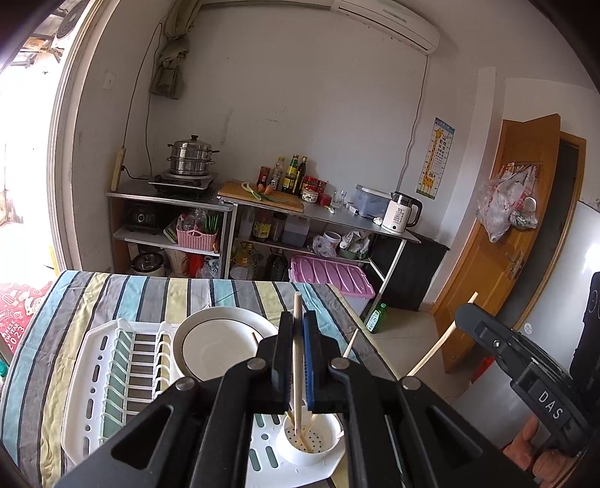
camera to the tabletop near (150, 293) distance pls -> 40.9 cm
Can you tell how far the table near (113, 289) is from the camera? -> 37.5 cm
Depth reading at the plate near (210, 338)? -> 29.7 cm
